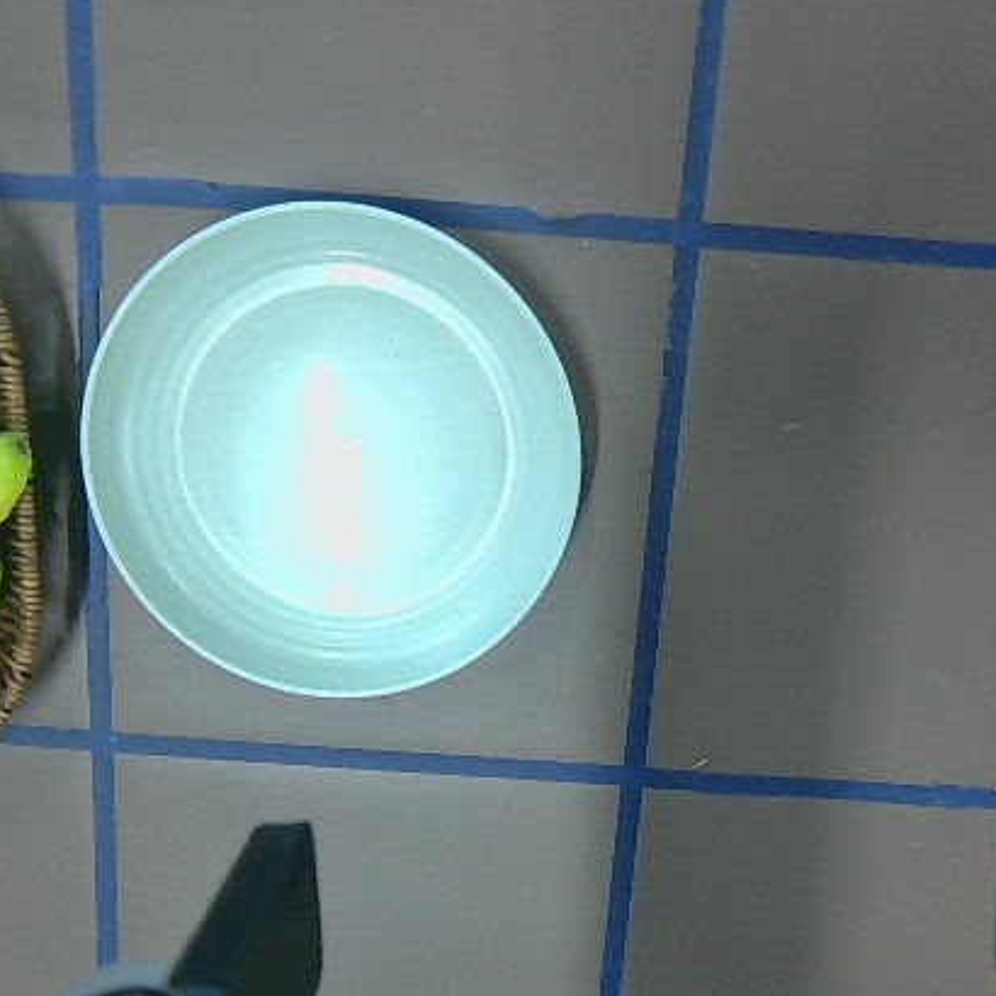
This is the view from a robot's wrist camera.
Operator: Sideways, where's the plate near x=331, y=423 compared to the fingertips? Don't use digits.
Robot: Twelve centimetres left.
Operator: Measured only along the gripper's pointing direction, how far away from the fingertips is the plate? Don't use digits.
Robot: Thirty-two centimetres.
